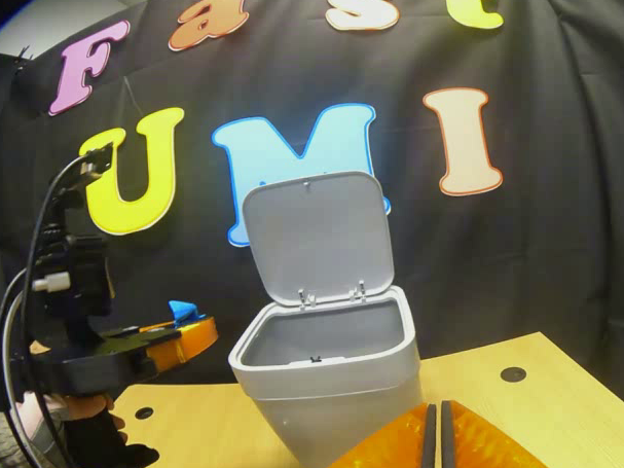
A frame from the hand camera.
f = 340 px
| table in frame | Yes. |
| estimated depth of pixel (262,445) | 48.0 centimeters. |
| depth at pixel (298,418) | 30.6 centimeters. |
